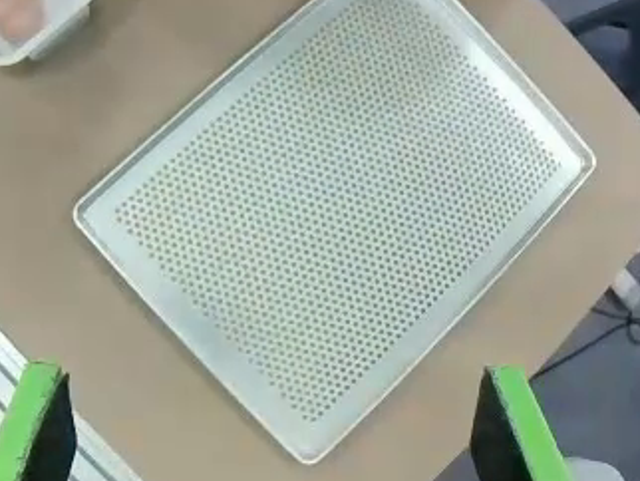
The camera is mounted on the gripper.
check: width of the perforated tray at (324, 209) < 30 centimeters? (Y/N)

N

